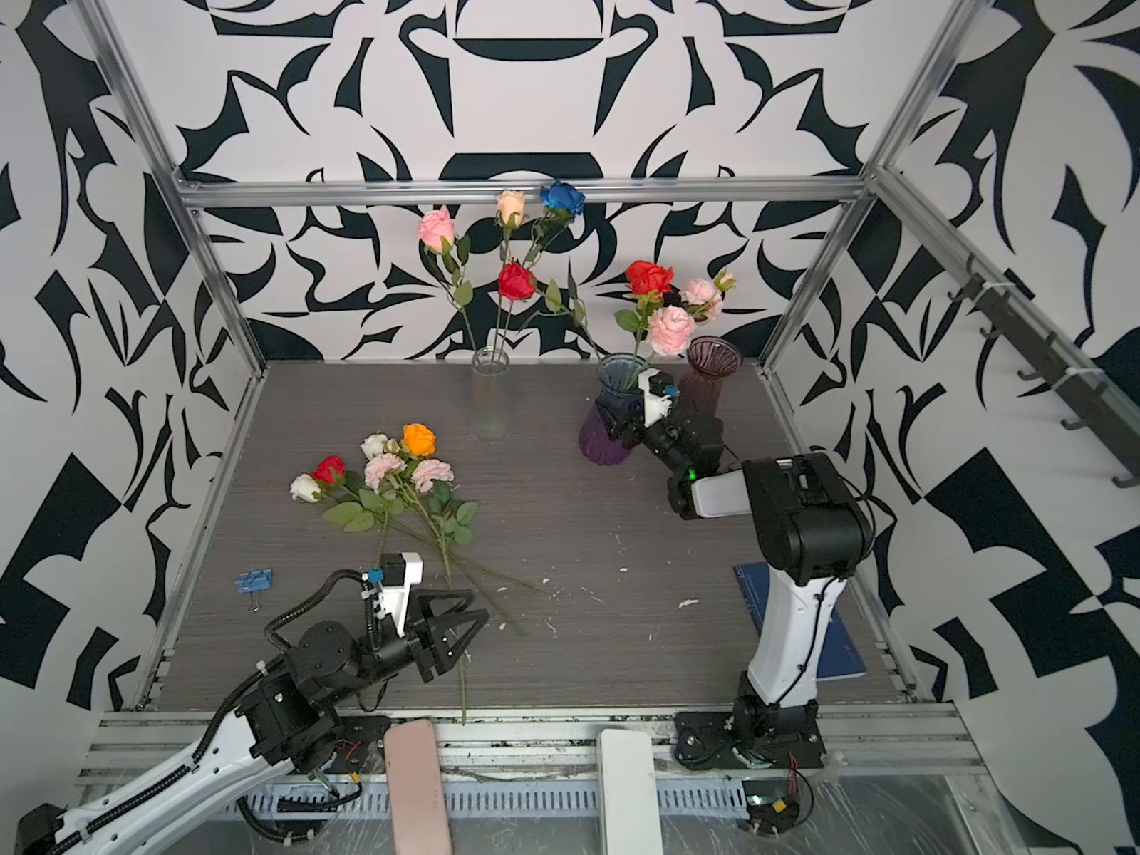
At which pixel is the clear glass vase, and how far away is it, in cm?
(489, 394), 103.9 cm
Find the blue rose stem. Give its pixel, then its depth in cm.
(561, 200), 86.6 cm
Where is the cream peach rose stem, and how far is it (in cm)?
(510, 204), 87.2 cm
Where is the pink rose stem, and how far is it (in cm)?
(435, 230), 79.4 cm
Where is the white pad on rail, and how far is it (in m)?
(630, 825), 0.652 m
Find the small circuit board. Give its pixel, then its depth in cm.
(773, 806), 71.3 cm
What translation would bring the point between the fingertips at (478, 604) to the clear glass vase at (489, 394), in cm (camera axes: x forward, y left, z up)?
34.0, -1.4, 28.7
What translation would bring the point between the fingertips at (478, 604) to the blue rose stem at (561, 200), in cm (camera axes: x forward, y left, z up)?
16.7, -12.9, 59.0
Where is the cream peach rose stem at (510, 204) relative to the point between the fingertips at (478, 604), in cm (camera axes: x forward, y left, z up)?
17.3, -4.8, 58.6
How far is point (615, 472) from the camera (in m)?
1.055
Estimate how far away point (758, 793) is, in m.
0.731
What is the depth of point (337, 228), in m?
1.034
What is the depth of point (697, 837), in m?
0.688
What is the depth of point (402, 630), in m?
0.636
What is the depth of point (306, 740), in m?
0.607
